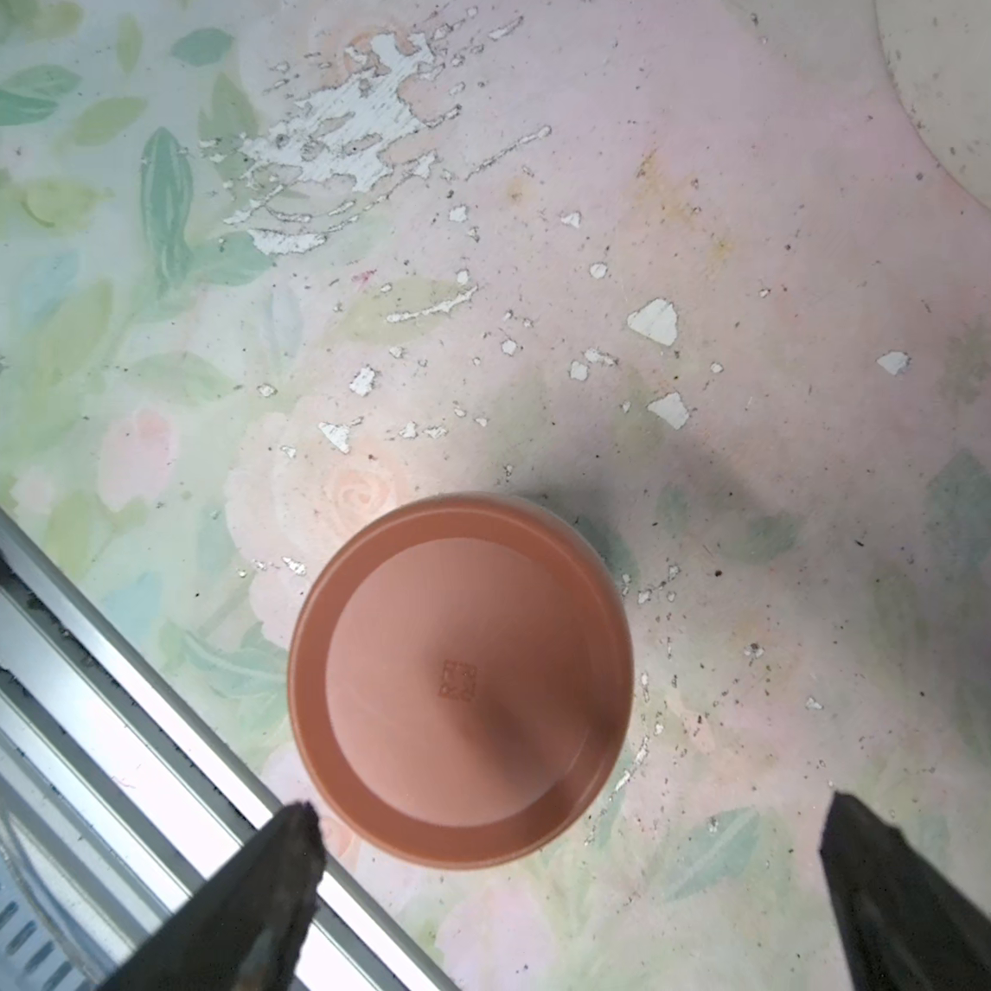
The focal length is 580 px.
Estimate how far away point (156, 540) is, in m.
0.25
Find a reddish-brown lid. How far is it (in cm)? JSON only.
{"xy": [462, 642], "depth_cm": 13.2}
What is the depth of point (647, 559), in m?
0.25
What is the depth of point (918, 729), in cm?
24.3
